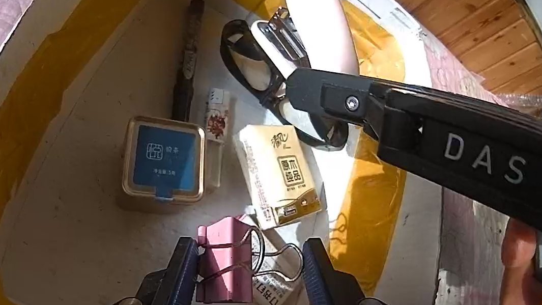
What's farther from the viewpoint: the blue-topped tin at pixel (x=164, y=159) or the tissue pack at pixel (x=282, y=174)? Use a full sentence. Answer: Comparing the blue-topped tin at pixel (x=164, y=159) with the tissue pack at pixel (x=282, y=174), the object at greater depth is the tissue pack.
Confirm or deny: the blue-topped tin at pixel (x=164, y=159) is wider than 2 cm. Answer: yes
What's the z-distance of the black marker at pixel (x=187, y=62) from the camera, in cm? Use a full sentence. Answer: The camera is separated from the black marker at pixel (x=187, y=62) by 23.8 cm.
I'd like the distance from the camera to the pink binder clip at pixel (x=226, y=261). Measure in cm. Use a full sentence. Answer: From the viewpoint of this photo, the pink binder clip at pixel (x=226, y=261) is 10.8 cm away.
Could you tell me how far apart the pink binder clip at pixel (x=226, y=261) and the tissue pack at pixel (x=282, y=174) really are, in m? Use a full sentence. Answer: The real-world distance between the pink binder clip at pixel (x=226, y=261) and the tissue pack at pixel (x=282, y=174) is approximately 0.123 m.
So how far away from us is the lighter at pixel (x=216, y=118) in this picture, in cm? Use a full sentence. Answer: The z-distance from the camera to the lighter at pixel (x=216, y=118) is 23.9 cm.
